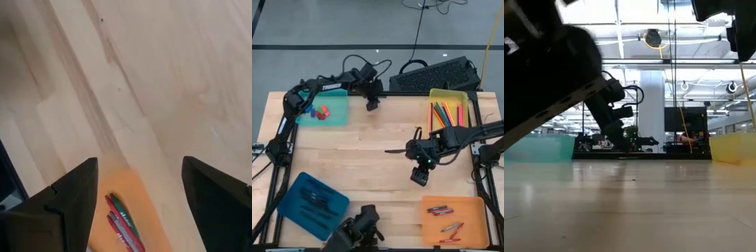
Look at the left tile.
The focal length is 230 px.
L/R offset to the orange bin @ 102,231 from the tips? left by 3.3 cm
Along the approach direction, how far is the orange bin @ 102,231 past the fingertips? 14.8 cm
